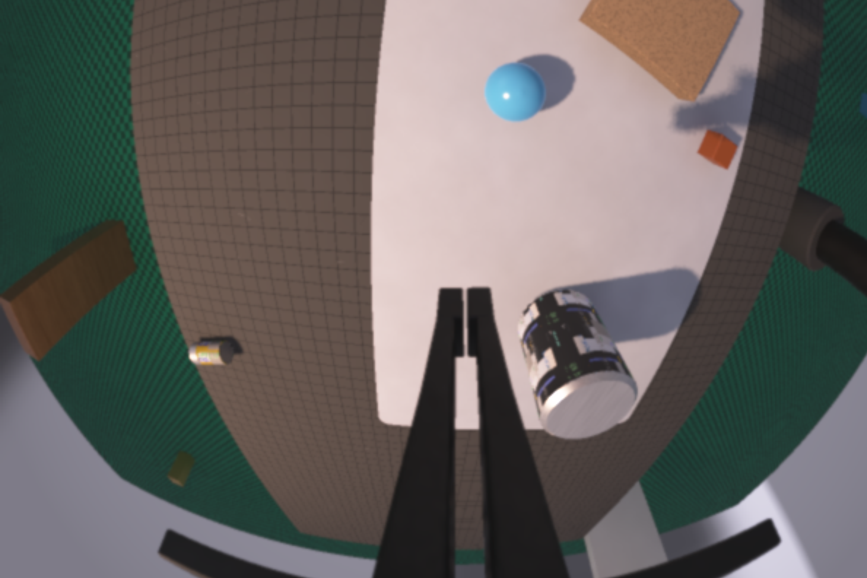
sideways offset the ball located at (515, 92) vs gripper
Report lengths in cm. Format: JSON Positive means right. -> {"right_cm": 3.2}
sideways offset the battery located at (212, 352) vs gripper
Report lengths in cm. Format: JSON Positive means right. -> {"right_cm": -26.7}
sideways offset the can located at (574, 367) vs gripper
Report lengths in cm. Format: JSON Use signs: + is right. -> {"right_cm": 7.3}
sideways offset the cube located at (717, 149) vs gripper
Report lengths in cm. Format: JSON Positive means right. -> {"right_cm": 20.4}
